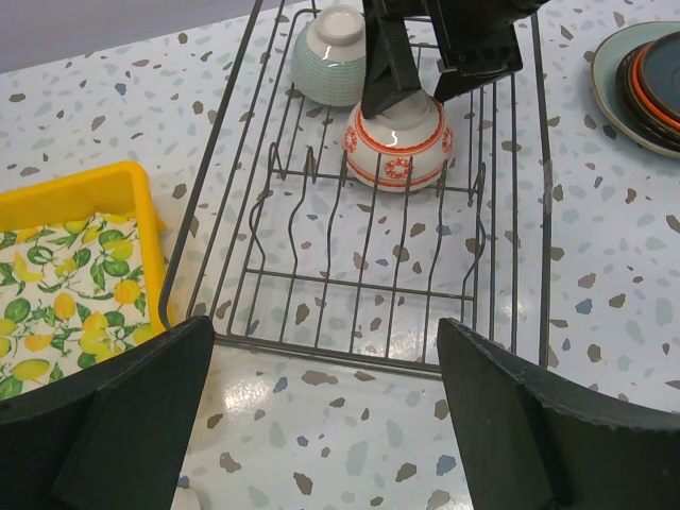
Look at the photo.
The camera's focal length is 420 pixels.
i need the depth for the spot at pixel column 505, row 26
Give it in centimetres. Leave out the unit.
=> 28.9
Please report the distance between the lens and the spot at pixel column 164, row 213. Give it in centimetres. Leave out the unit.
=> 42.5
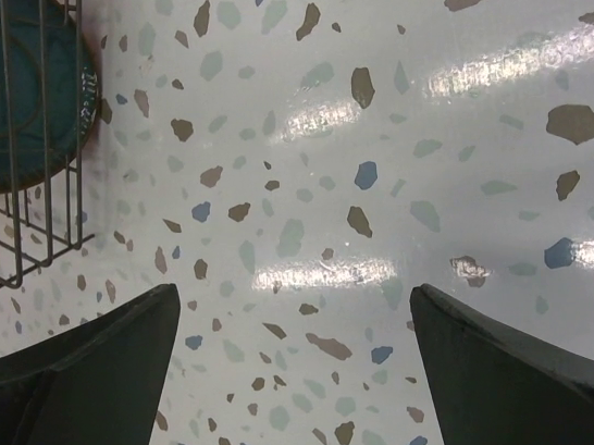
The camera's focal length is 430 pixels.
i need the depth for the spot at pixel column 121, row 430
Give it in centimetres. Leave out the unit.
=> 9.9
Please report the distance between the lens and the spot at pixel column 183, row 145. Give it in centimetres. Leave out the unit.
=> 29.1
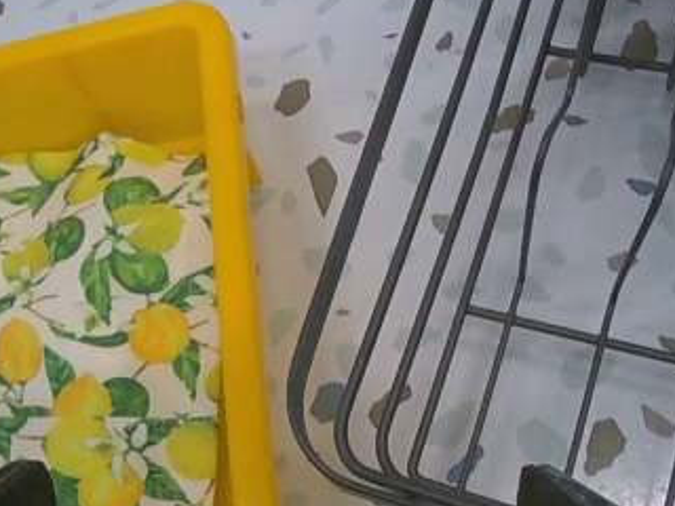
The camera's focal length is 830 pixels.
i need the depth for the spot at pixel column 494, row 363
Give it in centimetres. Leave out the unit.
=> 28.9
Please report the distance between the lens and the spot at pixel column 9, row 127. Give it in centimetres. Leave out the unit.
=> 33.3
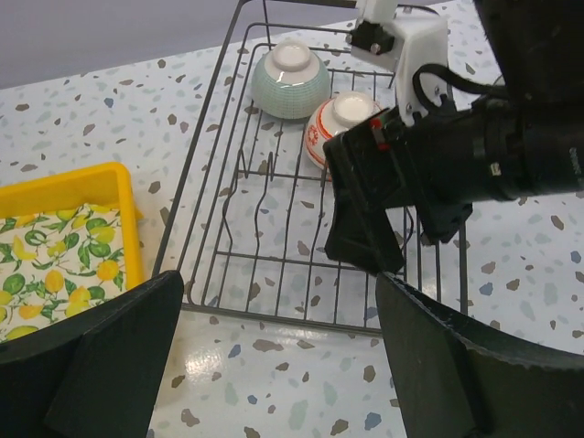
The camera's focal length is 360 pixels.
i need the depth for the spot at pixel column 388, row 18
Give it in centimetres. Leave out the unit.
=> 20.6
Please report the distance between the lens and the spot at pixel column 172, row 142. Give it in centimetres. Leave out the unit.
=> 48.7
